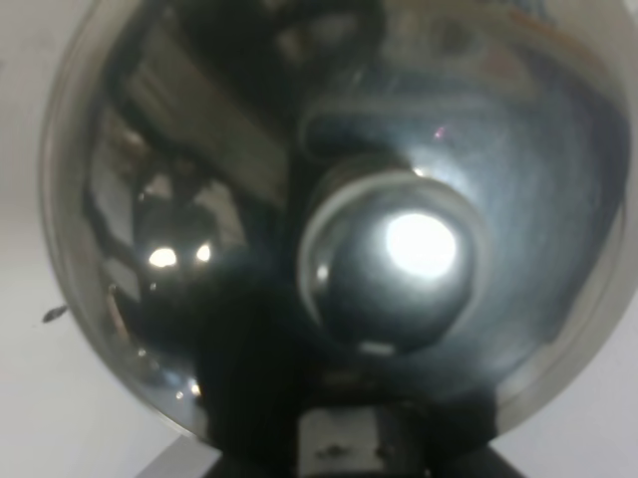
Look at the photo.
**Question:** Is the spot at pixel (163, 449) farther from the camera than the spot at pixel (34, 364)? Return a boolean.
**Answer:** true

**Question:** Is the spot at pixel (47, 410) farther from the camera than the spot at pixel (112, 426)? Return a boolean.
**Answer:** false

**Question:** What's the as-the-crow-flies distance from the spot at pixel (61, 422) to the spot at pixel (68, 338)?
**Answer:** 8.1 cm

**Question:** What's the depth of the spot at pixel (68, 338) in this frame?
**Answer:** 26.7 cm

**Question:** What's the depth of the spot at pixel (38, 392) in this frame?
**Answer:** 28.6 cm

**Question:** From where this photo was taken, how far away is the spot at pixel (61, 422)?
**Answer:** 32.2 cm

